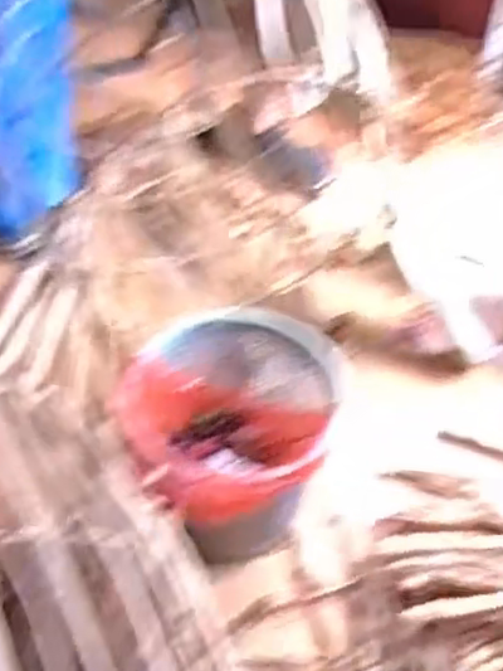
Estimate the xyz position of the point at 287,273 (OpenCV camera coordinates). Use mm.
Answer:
(59, -97, 1387)

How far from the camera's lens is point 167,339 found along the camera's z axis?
3.214 ft

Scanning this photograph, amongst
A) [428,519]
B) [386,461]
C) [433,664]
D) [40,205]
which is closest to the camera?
[433,664]

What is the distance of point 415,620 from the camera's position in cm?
94.4

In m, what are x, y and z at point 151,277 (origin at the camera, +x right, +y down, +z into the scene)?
(-0.152, -0.086, 1.329)

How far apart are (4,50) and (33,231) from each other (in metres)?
0.27

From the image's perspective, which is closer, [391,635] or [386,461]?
[391,635]

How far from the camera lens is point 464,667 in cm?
91.0

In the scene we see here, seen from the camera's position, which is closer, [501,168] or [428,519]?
[428,519]

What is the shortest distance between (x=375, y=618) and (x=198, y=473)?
0.923 feet

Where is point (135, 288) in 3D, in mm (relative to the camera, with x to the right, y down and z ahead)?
(-175, -67, 1312)

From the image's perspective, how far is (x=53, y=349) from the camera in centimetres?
121.5

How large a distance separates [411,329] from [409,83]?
0.65 meters

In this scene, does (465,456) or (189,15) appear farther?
(189,15)

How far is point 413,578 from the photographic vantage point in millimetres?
973

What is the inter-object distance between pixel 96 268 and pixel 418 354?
1.653ft

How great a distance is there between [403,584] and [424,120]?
92.5cm

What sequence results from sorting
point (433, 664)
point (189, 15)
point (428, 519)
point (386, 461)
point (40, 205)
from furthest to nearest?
point (189, 15)
point (40, 205)
point (386, 461)
point (428, 519)
point (433, 664)

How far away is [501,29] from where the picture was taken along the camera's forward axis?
167.8 cm

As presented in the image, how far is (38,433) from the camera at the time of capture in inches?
43.99

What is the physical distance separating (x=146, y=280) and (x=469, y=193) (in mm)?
602

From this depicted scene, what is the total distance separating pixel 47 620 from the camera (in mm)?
415

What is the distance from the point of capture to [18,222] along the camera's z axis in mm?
1292
